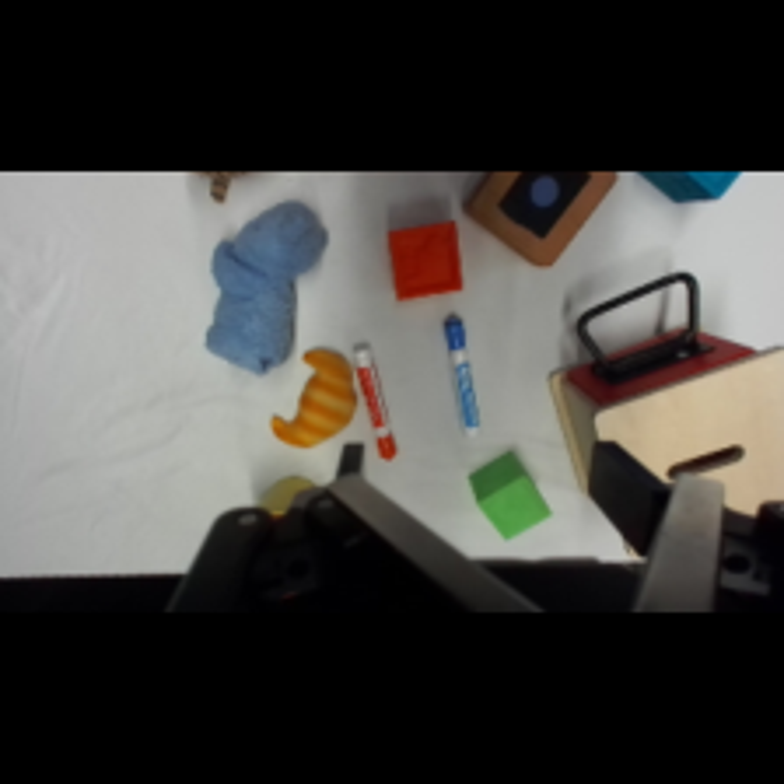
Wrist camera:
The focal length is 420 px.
**Question:** Which side of the photo, top or bottom, should a crop start from so that the blue marker at (460, 372) disappears before the wooden block at (537, 208)?
**Answer:** bottom

**Question:** Which direction, left or right from the camera's perspective, does the orange croissant toy travel if someone pushes it directly away from the wooden block at (537, 208)?
**Answer:** left

**Question:** After turning the printed photo 180 degrees, which side of the green cube at (509, 491) is the orange croissant toy on, left or right?
**Answer:** right

**Question:** Viewing this photo on a small screen that starts at the top and scrolls down, which of the orange croissant toy or the red cube at (425, 260) comes into view first?
**Answer:** the red cube

**Question:** Would the horizontal pixel coordinate of the centre be smaller than that of the pale board at (691, 411)?
**Answer:** yes

